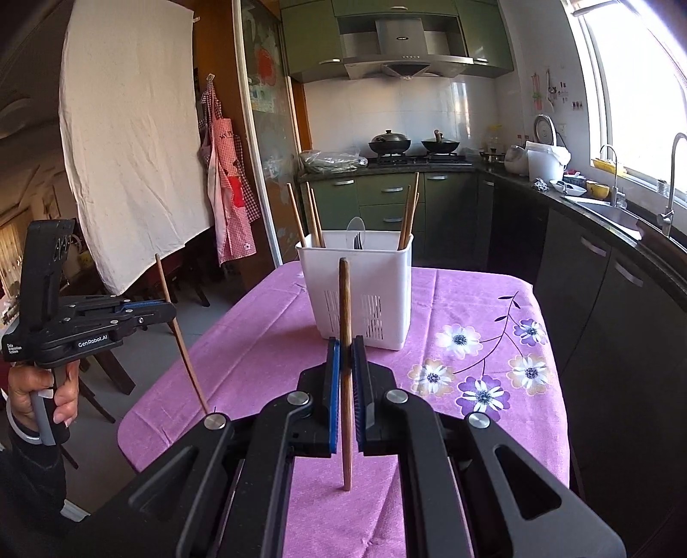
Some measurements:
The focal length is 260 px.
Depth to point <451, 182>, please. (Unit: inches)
Somewhere near 64 inches.
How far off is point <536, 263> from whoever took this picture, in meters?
I'd estimate 0.96 meters.
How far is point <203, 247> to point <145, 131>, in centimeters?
About 149 centimeters, straight-line.
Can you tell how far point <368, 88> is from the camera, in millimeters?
It's 1788 millimeters away.
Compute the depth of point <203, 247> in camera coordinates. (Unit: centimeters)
The depth is 214 centimeters.
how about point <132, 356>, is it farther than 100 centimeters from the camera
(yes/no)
yes
